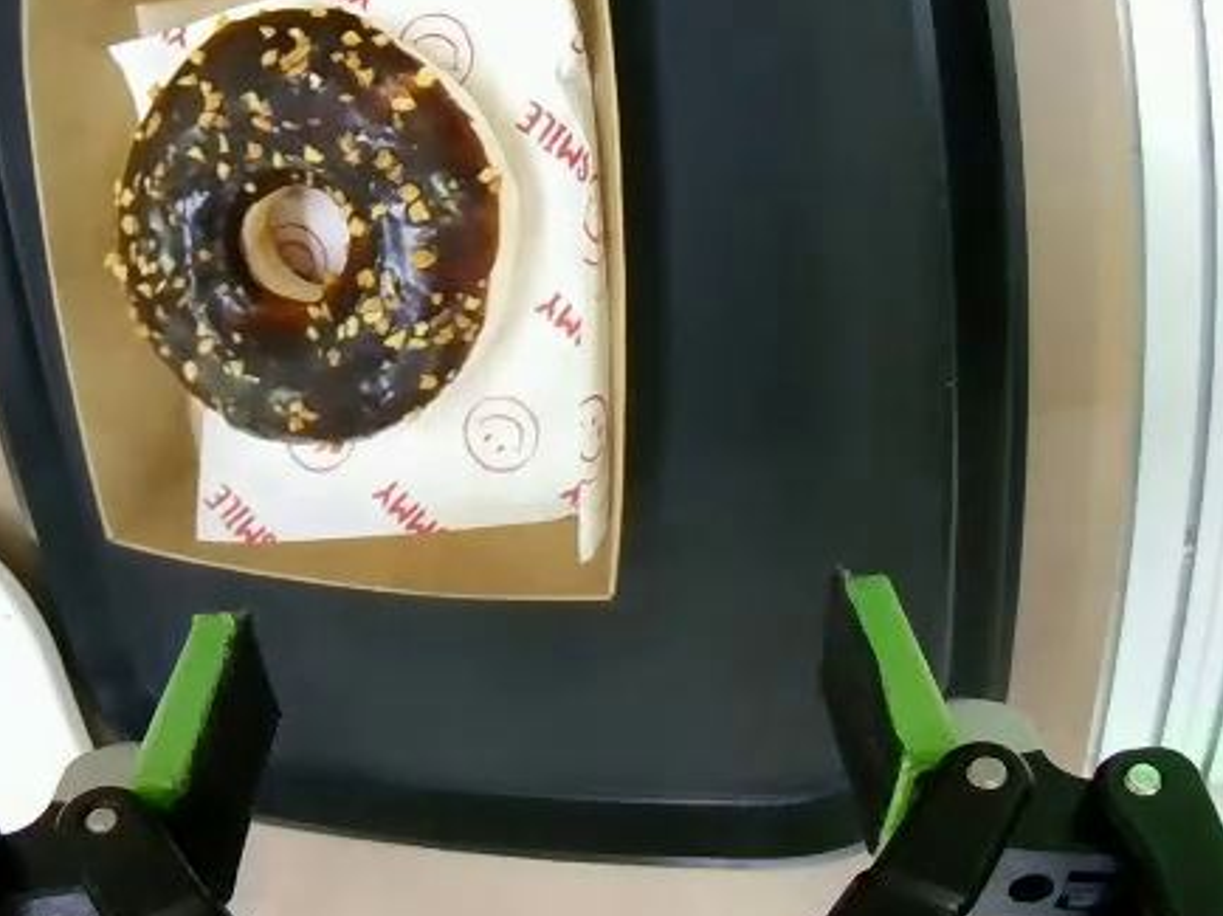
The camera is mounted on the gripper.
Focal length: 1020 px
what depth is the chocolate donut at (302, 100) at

I'd estimate 197 millimetres.

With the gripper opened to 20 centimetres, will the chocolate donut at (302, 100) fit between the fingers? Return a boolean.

true

